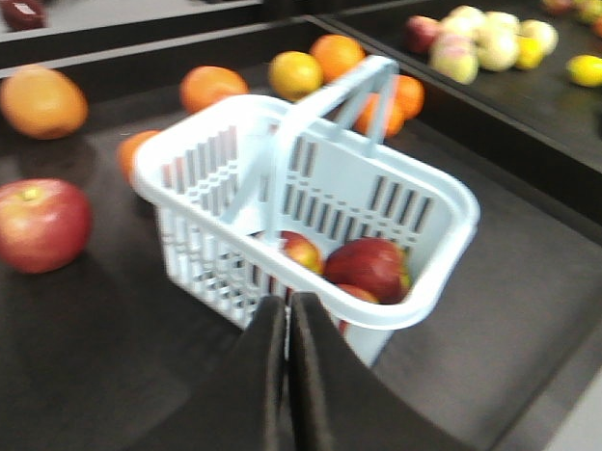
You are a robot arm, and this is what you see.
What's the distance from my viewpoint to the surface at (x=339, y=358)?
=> Looks like 8.6 centimetres.
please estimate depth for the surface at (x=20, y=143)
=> The depth is 62.4 centimetres.
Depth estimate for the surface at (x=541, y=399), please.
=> Its depth is about 44.3 centimetres.
